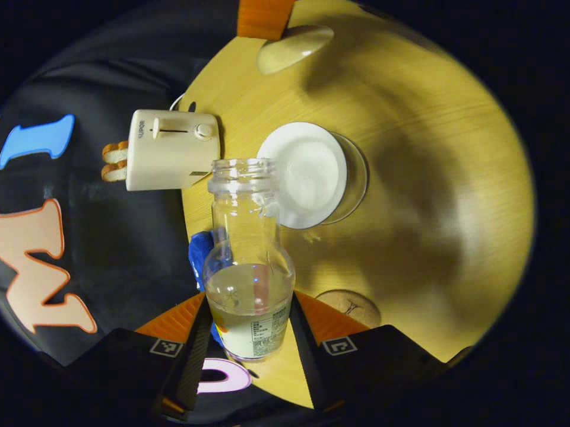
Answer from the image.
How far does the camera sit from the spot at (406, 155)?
126 mm.

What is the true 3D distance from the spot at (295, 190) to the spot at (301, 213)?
27 mm.

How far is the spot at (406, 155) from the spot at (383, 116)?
44 mm.

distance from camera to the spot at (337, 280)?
176 mm.

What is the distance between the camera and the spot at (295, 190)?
156 mm.

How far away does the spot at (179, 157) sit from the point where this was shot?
240 mm.

